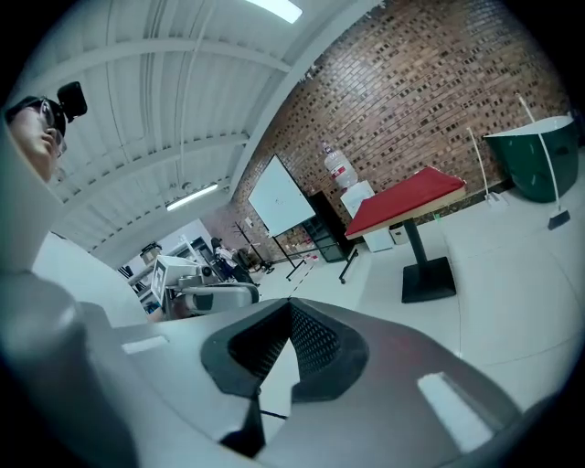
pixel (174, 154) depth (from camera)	1.51 m
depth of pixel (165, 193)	2.30 m
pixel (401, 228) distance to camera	1.30 m
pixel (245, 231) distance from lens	4.57 m
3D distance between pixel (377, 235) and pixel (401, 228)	0.28 m
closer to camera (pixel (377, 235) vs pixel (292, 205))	Pixel (377, 235)
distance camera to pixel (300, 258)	2.87 m
